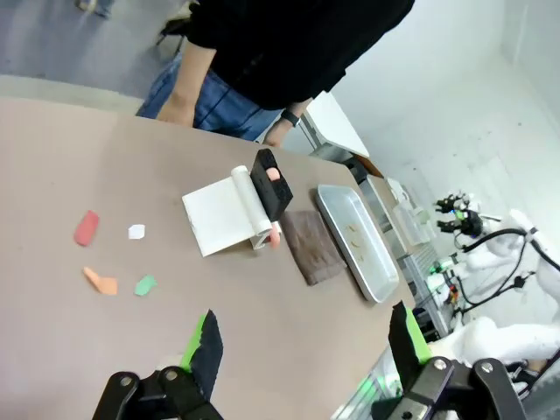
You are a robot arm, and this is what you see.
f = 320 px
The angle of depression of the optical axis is 30 deg.
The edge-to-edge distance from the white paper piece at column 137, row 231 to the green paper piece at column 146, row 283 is 51 mm.
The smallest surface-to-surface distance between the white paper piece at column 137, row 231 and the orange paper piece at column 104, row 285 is 66 mm.
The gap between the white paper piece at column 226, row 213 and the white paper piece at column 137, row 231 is 83 mm.
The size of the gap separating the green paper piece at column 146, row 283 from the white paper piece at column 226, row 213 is 97 mm.
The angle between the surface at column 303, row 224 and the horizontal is 4 deg.
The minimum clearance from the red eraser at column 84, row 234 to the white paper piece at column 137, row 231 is 43 mm.
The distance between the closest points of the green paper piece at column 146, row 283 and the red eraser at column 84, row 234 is 77 mm.
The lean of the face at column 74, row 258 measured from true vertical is 90 deg.
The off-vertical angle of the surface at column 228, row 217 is 34 deg.
